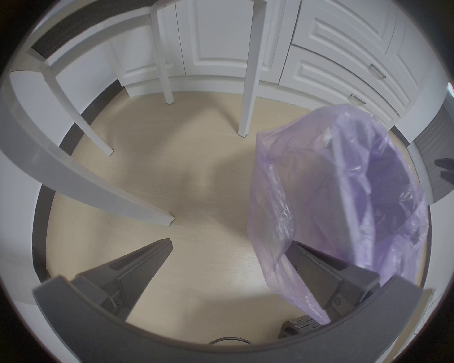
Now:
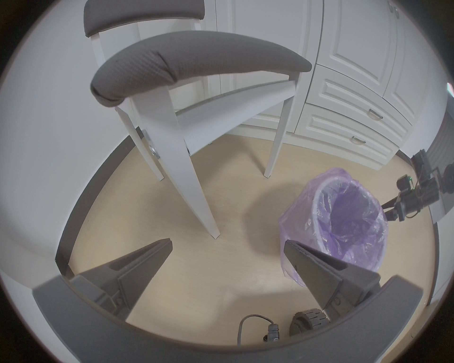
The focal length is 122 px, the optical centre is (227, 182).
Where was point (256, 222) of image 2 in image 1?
[226, 198]
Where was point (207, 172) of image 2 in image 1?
[162, 137]
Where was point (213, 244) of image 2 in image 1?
[167, 232]
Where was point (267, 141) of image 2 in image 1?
[244, 96]
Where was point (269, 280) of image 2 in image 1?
[247, 280]
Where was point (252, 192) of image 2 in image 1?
[220, 157]
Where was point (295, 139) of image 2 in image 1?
[280, 92]
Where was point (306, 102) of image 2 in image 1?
[293, 43]
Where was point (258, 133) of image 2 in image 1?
[233, 86]
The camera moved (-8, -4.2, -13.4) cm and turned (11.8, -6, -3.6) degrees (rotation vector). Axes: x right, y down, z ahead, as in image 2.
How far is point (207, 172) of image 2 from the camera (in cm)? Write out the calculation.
In image 1: (162, 137)
Lens distortion: too large to triangulate
Depth: about 55.9 cm
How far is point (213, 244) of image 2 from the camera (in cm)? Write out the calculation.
In image 1: (167, 232)
Lens distortion: too large to triangulate
Depth: about 38.1 cm
